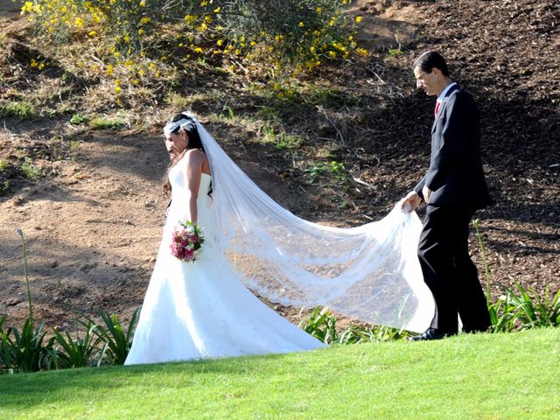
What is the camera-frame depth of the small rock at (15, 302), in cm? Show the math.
Edge pixels: (5, 304), (23, 300)
Actual span across the line of sight ~ 17.3 cm
Span in the image = sqrt((23 - 5)**2 + (304 - 300)**2) = 18 px
Focal length ~ 1840 px
Distance from the camera = focal length * actual span / span in the image = 1840 * 17.3 / 18 = 1768.4 cm
